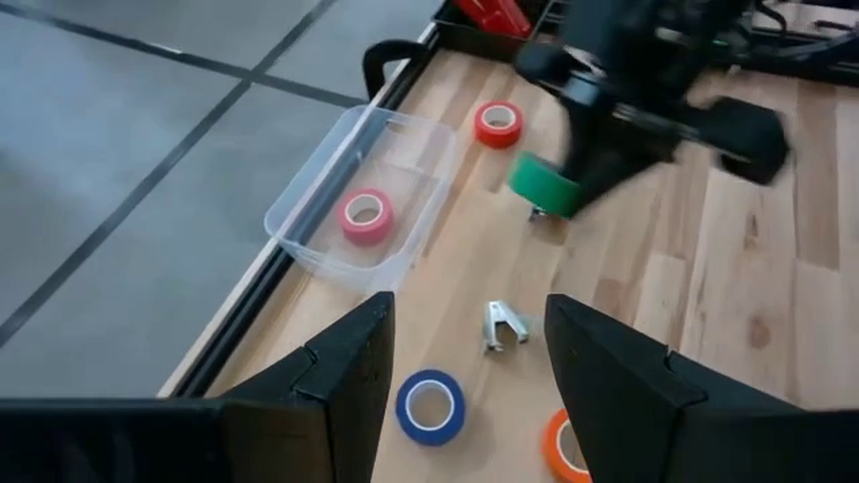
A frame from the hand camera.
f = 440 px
Prompt: Planning a pinch grasp on the red roll at 365,232: how wide is it in cm? Number only.
Response: 6.0

Prompt: What's the depth of the green roll at 534,181 in this frame in cm? Number only.
Response: 30.5

Prompt: Along the viewing direction, how far away is the red roll at 365,232 in cm? Number only.
Response: 48.1

Prompt: width of the green roll at 534,181 in cm? Number only.
Response: 2.8

Prompt: I need the length of the green roll at 534,181. In cm, please. Number only.
Response: 5.1

